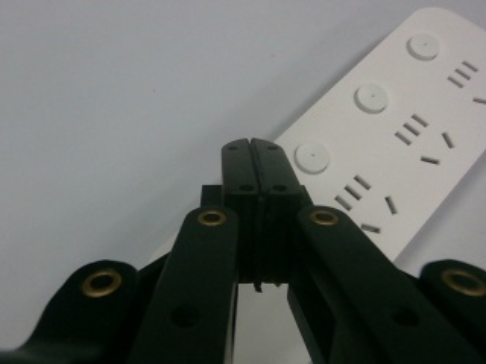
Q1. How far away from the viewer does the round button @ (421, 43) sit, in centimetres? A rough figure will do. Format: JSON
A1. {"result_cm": 16}

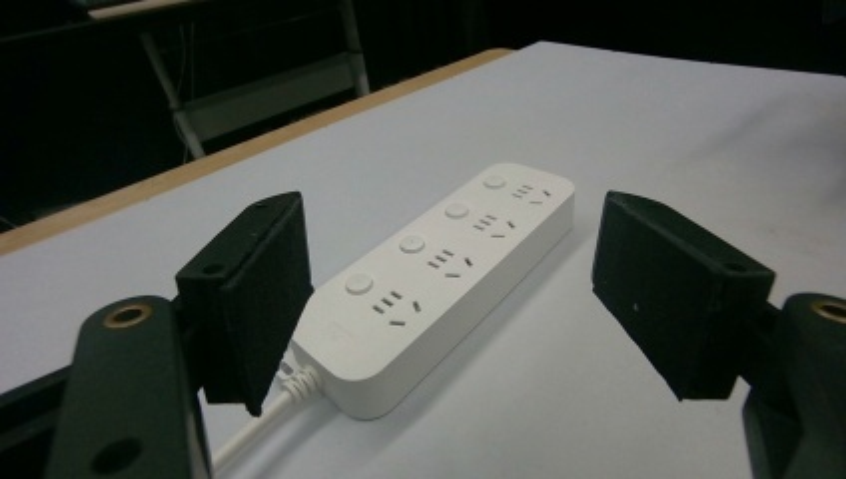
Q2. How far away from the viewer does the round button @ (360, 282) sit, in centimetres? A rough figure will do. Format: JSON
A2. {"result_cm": 25}

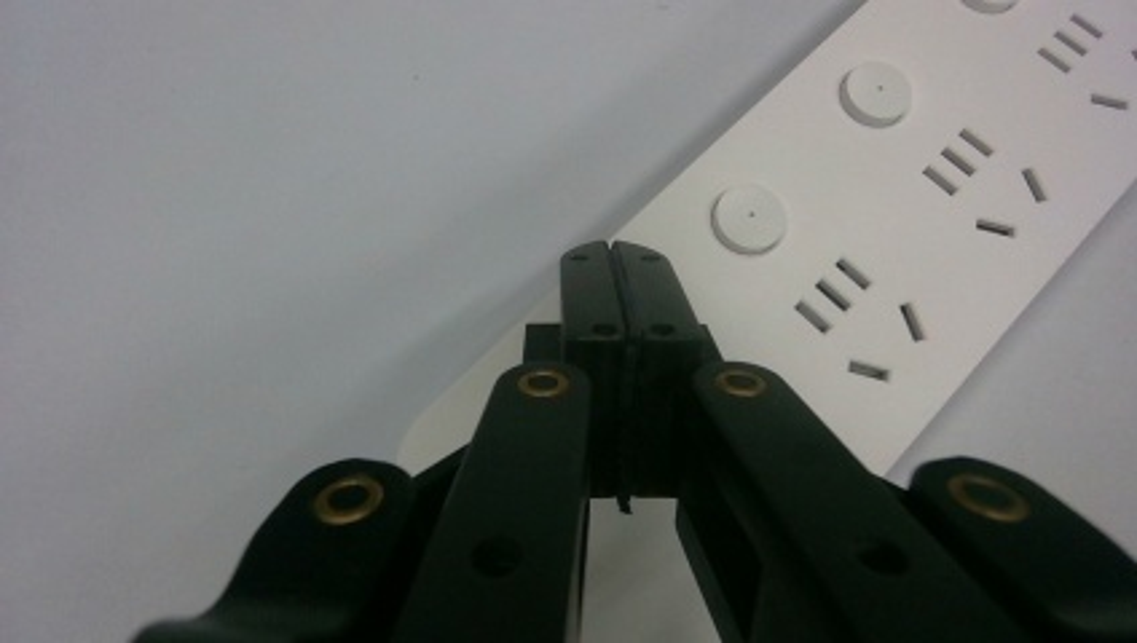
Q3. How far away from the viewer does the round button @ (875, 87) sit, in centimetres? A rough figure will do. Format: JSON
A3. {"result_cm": 13}

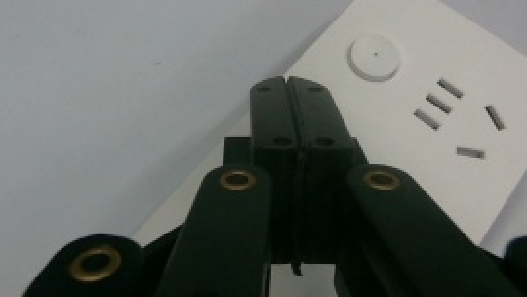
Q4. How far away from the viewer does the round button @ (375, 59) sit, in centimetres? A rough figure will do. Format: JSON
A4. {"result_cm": 13}

